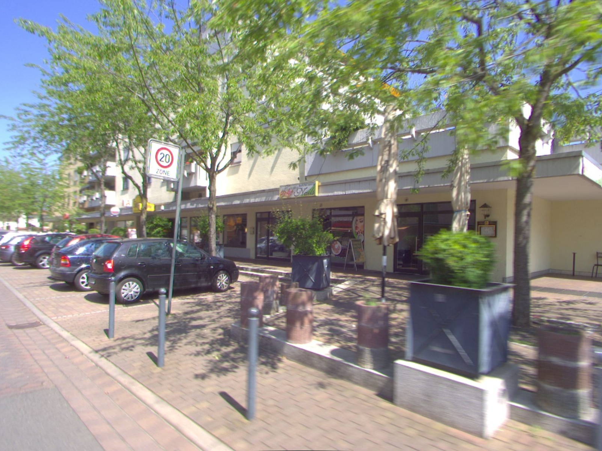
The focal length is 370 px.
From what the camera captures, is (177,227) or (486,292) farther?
(177,227)

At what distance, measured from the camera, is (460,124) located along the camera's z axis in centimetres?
364

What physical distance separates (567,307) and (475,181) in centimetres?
349

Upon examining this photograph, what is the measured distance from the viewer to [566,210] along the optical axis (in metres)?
13.7

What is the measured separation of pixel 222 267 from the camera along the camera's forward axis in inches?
403

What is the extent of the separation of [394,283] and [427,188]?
2750 mm

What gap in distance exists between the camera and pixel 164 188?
2838 cm

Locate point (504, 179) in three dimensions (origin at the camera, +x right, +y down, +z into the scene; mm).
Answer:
(4877, -1059, 8876)

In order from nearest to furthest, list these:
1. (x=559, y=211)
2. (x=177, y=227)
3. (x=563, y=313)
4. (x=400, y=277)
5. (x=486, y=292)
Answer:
(x=486, y=292) < (x=563, y=313) < (x=400, y=277) < (x=559, y=211) < (x=177, y=227)

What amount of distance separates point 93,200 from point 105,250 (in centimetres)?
3592

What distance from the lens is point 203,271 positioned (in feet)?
32.2

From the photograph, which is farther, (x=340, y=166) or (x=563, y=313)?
(x=340, y=166)

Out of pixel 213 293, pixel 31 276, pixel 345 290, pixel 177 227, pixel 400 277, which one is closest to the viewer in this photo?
pixel 345 290

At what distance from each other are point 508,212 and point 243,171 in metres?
13.7

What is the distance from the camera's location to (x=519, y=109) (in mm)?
2681

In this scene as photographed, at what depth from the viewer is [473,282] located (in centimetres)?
304

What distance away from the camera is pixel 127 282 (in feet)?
27.7

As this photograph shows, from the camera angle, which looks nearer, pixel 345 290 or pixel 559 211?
pixel 345 290

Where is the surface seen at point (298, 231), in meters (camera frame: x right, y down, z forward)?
(-0.06, 0.12, 7.73)

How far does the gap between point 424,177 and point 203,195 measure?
15208 millimetres

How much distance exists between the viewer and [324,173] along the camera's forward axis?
52.6 feet

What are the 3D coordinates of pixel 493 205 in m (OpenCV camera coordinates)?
(5.75, -0.59, 11.03)

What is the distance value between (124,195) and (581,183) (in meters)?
34.9
